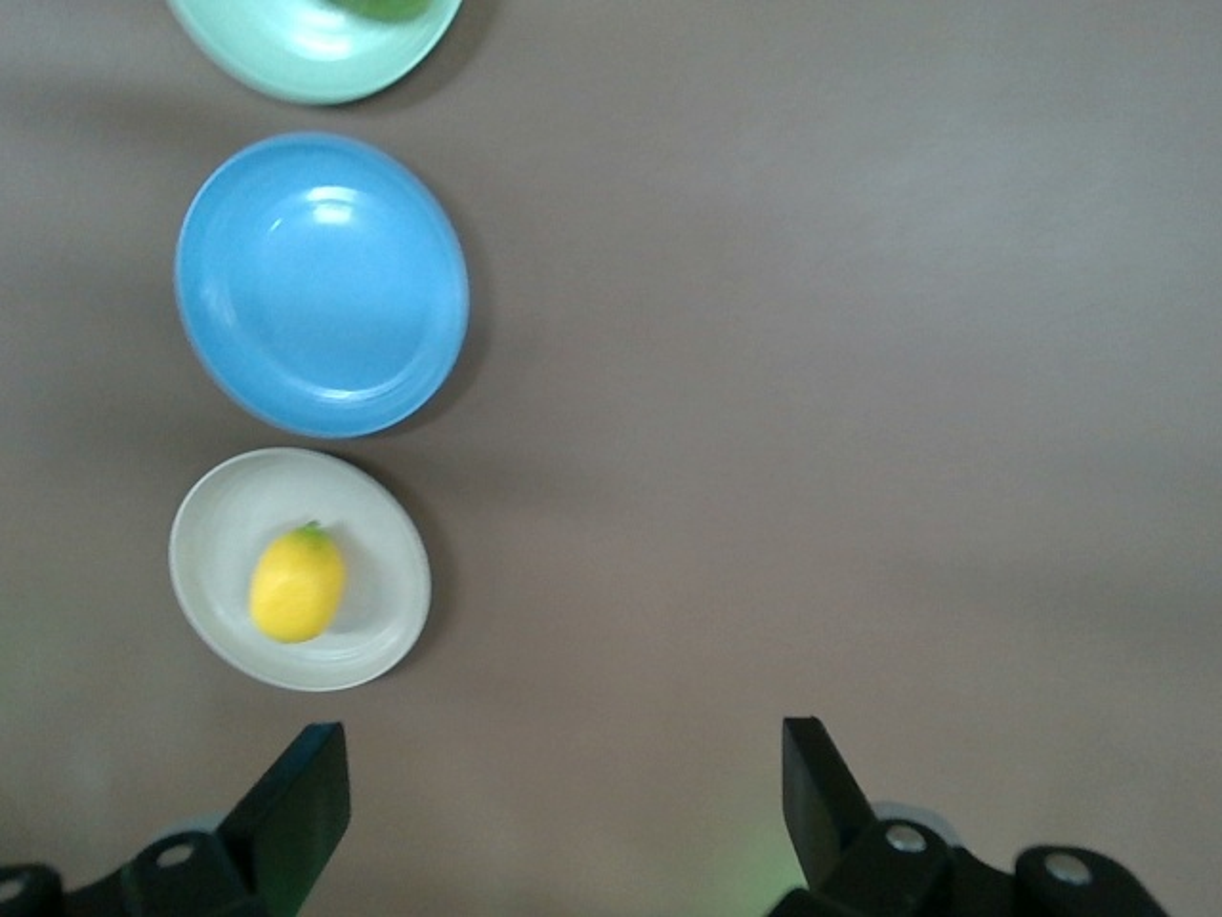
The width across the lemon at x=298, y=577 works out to 6.2 centimetres.
